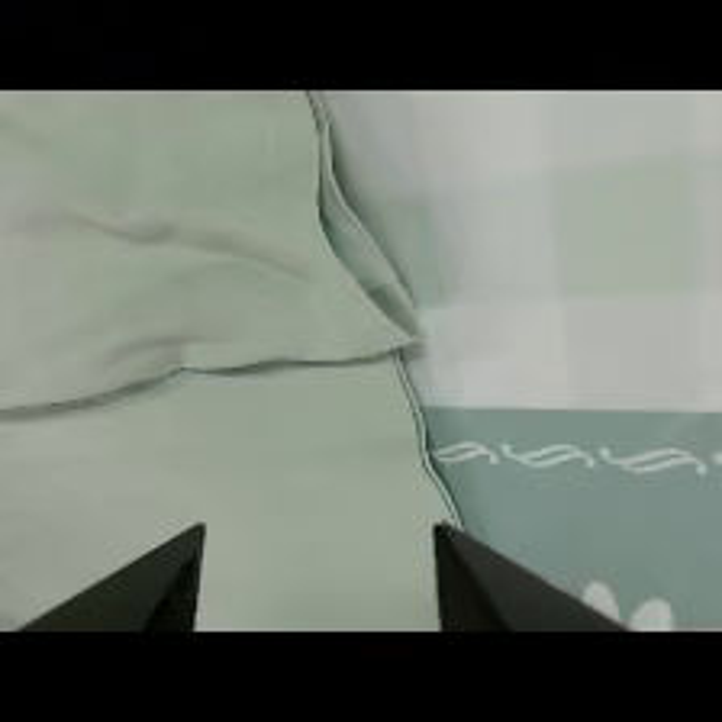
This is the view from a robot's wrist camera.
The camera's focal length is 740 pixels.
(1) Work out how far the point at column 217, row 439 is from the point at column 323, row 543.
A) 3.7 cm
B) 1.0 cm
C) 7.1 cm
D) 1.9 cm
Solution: C) 7.1 cm
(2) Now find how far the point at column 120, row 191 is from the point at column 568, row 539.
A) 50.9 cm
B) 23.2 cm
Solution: B) 23.2 cm
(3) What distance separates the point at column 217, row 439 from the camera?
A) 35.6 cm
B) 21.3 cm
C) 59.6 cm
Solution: A) 35.6 cm
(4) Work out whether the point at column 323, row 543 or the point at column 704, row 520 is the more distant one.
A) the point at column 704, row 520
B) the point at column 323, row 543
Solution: B) the point at column 323, row 543
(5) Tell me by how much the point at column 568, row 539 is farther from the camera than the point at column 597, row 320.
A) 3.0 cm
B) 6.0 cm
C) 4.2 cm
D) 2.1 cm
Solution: C) 4.2 cm
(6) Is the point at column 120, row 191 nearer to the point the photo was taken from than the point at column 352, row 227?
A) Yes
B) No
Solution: B) No
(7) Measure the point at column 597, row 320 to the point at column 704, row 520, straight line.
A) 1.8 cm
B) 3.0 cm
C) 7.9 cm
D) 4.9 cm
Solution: C) 7.9 cm
